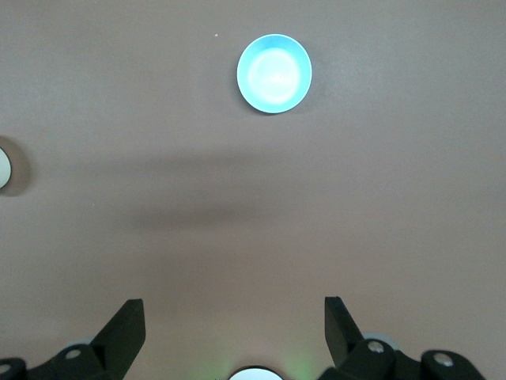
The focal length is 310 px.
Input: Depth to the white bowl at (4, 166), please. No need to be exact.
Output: 22 inches
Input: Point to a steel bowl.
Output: not in frame
